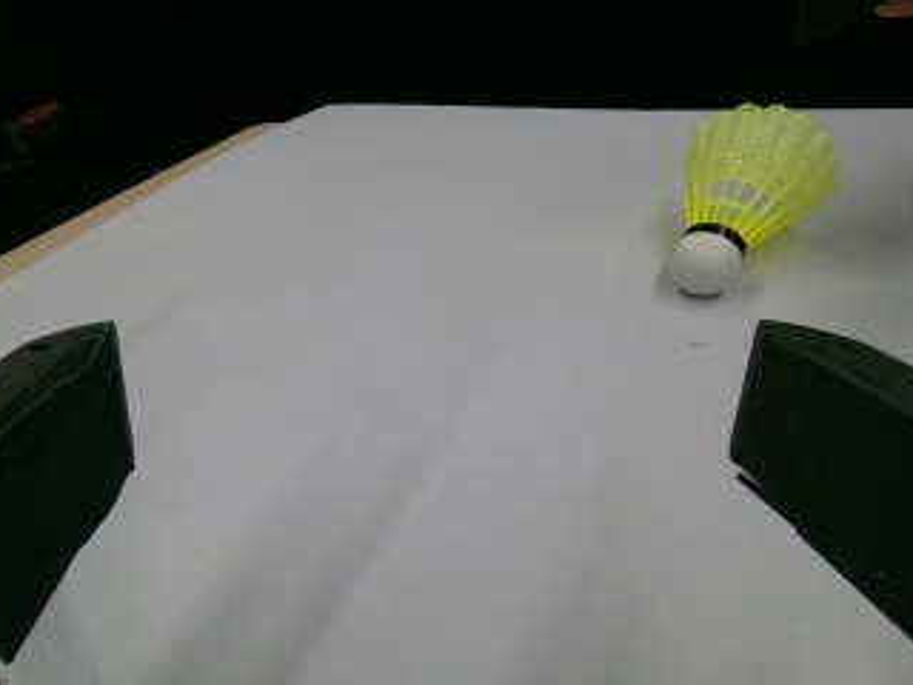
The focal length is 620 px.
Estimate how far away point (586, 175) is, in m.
0.386
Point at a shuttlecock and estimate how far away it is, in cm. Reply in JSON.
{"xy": [763, 164], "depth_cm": 26.2}
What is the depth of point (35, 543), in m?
0.069
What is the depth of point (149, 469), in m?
0.226
